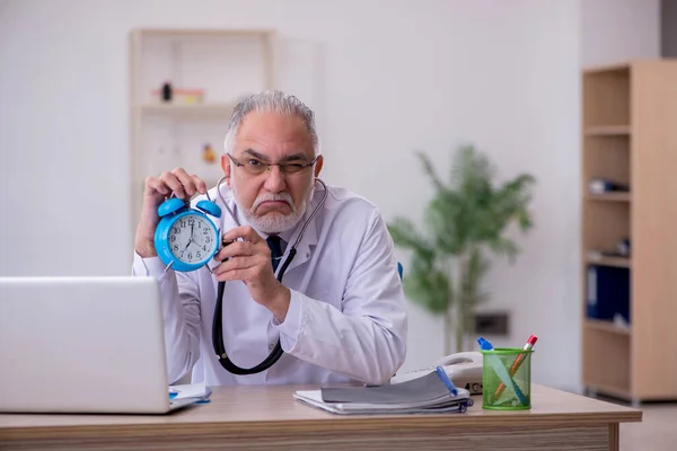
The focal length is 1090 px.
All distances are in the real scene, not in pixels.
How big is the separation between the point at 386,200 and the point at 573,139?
1.24 metres

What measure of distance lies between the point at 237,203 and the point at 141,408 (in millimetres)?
780

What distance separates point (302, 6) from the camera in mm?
6473

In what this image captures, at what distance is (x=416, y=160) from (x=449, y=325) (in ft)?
3.36

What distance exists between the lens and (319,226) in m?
2.73

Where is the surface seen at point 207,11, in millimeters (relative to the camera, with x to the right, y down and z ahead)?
(-770, -1253, 6375)

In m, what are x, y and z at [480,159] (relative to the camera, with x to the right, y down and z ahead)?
(0.83, -0.39, 6.41)

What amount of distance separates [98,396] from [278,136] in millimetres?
845

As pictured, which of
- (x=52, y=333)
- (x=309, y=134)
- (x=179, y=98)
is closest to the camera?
(x=52, y=333)

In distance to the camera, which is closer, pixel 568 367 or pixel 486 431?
pixel 486 431

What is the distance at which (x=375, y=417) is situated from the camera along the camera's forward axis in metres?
2.00

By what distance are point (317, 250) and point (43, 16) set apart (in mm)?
4091

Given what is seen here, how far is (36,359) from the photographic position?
1.99 meters

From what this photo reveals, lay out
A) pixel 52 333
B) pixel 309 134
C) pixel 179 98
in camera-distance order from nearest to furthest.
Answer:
pixel 52 333
pixel 309 134
pixel 179 98

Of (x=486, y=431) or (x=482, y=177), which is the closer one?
(x=486, y=431)

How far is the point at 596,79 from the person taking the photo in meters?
6.55

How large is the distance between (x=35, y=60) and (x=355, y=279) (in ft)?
13.6

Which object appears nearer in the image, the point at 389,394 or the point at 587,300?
the point at 389,394

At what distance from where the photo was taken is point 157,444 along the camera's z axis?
194cm

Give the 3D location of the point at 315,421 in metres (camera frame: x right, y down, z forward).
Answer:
(-0.04, 0.35, 1.96)

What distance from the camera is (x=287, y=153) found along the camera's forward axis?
2576mm

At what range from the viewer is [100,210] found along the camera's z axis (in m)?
6.30

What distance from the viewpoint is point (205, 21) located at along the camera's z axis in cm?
637
